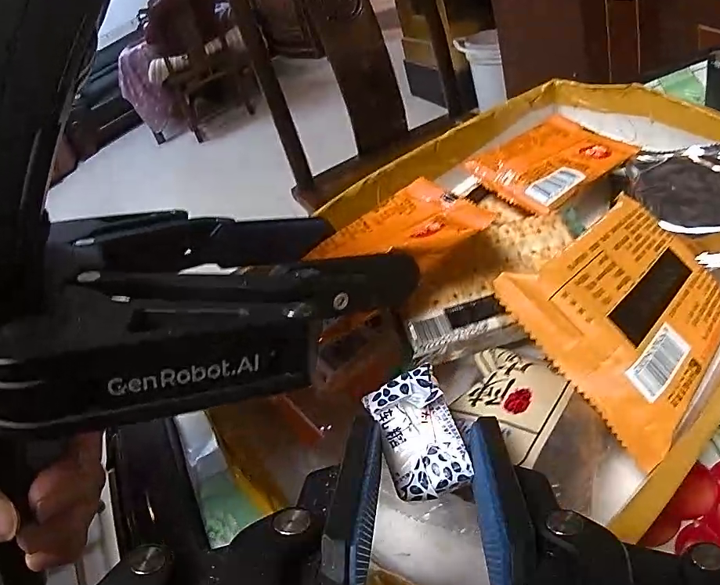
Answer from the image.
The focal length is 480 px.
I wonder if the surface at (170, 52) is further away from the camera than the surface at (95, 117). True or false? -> False
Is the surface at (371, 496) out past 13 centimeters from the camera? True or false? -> False
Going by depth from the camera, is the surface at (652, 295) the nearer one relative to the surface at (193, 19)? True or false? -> True
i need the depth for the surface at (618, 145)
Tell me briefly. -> Looks like 23.6 centimeters.
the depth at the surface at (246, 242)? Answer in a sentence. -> Its depth is about 19.1 centimeters.
